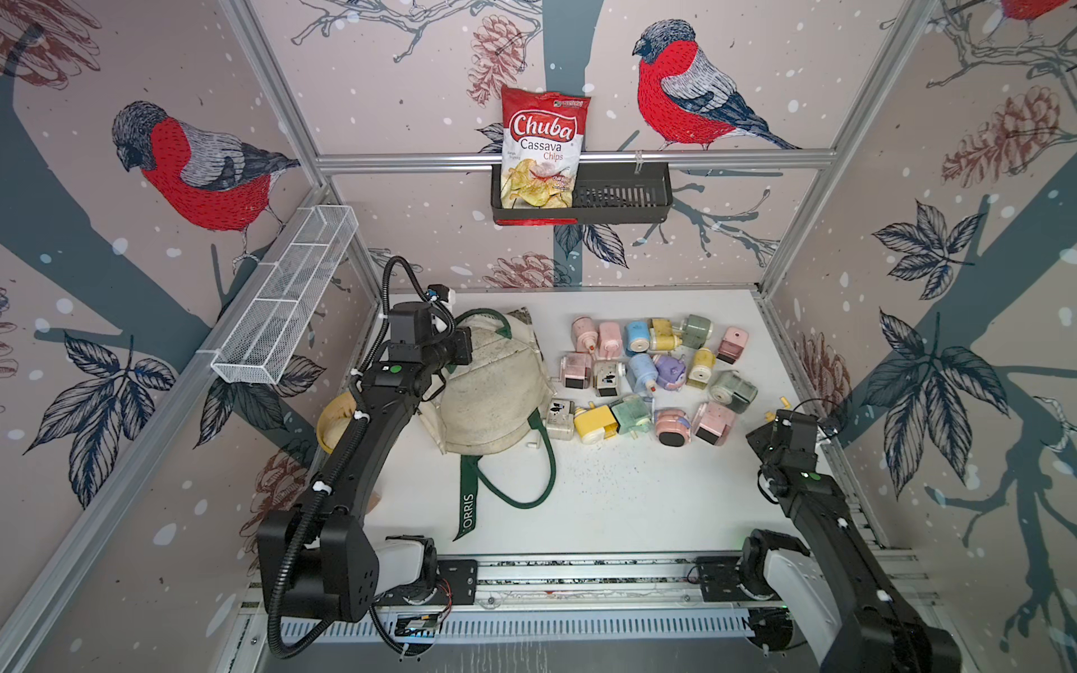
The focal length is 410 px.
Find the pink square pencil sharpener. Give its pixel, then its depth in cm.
(732, 343), 103.1 cm
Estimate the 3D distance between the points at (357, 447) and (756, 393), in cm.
85.0
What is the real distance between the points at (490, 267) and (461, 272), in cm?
8.9
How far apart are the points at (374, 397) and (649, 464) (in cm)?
61.7
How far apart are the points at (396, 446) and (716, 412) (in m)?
0.730
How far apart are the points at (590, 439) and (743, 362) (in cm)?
46.1
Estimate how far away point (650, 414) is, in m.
0.932
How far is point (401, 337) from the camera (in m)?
0.617
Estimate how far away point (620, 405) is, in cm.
92.6
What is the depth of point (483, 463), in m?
0.893
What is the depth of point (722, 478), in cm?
89.7
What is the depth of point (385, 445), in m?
0.510
